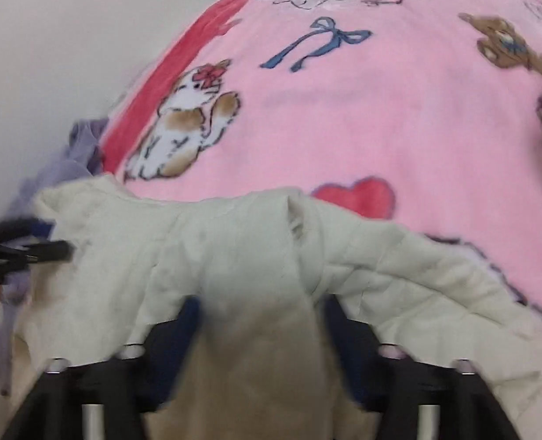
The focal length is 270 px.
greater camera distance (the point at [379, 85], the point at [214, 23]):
the point at [214, 23]
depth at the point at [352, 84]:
11 inches
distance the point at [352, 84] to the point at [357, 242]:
9 inches
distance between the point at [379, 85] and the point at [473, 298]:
10 inches
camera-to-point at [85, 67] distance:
22 inches
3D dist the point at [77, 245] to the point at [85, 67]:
28 inches
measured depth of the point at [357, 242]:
5 inches
